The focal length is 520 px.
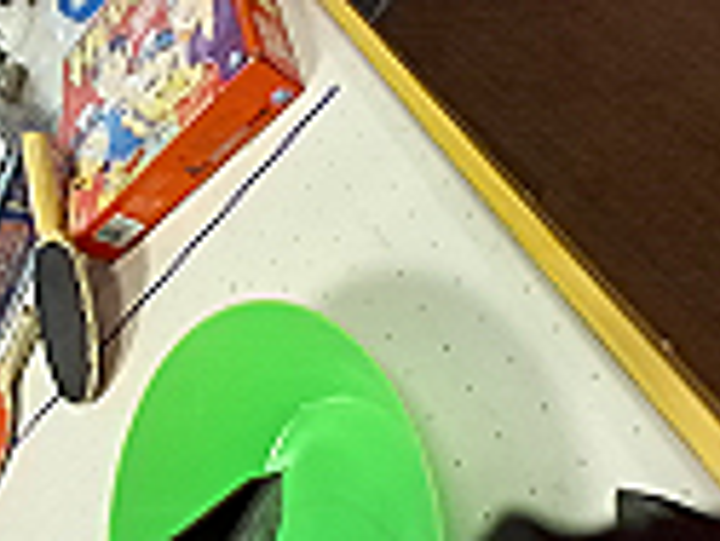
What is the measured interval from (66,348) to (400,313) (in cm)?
32.9

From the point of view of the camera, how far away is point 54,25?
79.2 cm

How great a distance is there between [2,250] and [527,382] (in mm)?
575

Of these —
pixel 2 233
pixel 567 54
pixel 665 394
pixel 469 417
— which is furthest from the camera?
pixel 567 54

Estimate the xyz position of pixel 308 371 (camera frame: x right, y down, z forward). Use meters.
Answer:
(-0.027, 0.052, 0.271)

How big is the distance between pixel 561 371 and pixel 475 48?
110.9 cm

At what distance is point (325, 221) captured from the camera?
0.329 meters

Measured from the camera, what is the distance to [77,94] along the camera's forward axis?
52.1 centimetres

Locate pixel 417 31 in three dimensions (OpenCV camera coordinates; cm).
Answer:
(14.3, -59.3, 128.5)

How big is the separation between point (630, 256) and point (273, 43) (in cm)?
74.4

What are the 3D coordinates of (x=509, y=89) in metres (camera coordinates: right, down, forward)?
(0.317, -0.384, 1.095)

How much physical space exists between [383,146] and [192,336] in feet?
0.507

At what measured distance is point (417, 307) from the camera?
271 millimetres

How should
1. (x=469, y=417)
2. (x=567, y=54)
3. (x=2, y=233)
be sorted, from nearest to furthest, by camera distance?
(x=469, y=417) → (x=2, y=233) → (x=567, y=54)

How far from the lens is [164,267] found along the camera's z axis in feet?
1.423

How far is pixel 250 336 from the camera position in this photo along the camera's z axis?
25.8cm

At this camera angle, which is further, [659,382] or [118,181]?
[118,181]

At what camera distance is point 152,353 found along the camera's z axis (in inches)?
16.36

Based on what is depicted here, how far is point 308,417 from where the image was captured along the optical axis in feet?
0.942

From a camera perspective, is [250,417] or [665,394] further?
[250,417]

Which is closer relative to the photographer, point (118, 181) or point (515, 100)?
point (118, 181)

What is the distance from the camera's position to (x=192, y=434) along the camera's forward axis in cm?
28.0

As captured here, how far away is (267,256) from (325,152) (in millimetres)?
80
